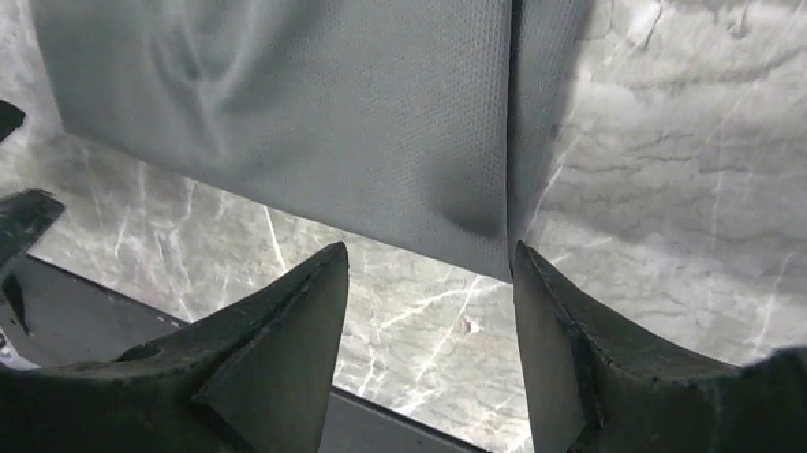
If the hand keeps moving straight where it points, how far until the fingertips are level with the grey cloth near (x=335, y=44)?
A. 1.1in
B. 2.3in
B.
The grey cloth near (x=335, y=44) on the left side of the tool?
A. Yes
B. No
A.
